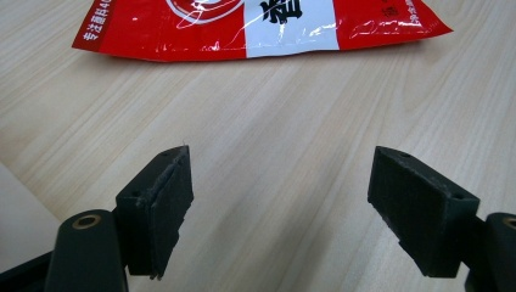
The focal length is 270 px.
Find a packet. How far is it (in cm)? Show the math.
Pixel: (162, 31)
Edges: (79, 31), (450, 31)
Apparent span = 450 - 79 = 371 px
Physical span: about 22.9 cm
Distance from the camera = focal length * physical span / apparent span = 270 * 22.9 / 371 = 16.7 cm
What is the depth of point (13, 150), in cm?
14.6
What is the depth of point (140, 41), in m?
0.167
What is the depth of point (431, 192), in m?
0.070
